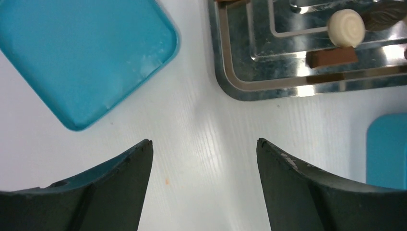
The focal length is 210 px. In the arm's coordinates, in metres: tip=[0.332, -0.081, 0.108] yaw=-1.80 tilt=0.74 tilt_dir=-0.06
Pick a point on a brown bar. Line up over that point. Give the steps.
Brown bar: at (332, 57)
Where the gripper would land: (217, 119)
Error right in the image ≈ 0.114 m
Error up in the image ≈ 0.066 m
Image right, in the arm's axes = (cos(yaw), sin(yaw)) = (cos(-1.80), sin(-1.80)) = (-0.227, -0.974)
Image up, in the arm's axes = (-sin(yaw), cos(yaw)) = (0.974, -0.227)
Move = error right * image right + error up * image up = 0.114 * (-0.227, -0.974) + 0.066 * (0.974, -0.227) = (0.038, -0.126) m
New position = tip + move = (0.332, -0.081) + (0.038, -0.126) = (0.370, -0.207) m
Length of the move = sqrt(0.038^2 + (-0.126)^2) = 0.132 m
Lined up already (within 0.02 m)? 0.132 >= 0.02, so no
